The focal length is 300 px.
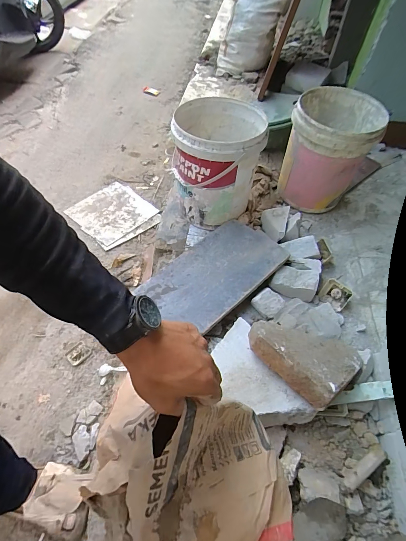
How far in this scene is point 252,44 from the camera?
79.47 inches

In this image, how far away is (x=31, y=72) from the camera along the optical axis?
7.251 feet

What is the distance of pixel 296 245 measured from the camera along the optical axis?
1.064 meters

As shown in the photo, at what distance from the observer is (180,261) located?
1063 millimetres

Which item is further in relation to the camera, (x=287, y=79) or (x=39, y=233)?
(x=287, y=79)

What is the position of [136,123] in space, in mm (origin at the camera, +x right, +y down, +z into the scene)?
(-409, -901, 1855)

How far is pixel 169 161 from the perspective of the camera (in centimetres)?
164.3

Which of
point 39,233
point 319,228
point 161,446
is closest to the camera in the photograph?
point 39,233

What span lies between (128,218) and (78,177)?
441 mm

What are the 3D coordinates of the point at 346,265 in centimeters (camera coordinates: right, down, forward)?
(54.1, -1.9, 114.3)

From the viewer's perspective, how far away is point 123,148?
66.97 inches

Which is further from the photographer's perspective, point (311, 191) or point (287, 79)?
point (287, 79)

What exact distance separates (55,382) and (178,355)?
0.775 metres

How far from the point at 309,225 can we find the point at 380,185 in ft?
1.764

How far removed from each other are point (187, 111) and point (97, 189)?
598 millimetres

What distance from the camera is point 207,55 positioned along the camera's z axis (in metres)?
2.230

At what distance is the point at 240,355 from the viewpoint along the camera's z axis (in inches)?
31.42

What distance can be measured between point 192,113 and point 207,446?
1097mm

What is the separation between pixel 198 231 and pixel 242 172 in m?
0.304

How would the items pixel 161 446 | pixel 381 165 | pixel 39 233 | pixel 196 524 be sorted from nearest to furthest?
pixel 39 233 < pixel 161 446 < pixel 196 524 < pixel 381 165

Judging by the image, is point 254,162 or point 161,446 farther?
point 254,162

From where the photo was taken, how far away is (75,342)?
98.9 cm

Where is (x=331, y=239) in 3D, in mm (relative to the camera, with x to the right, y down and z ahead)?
(514, -125, 1211)
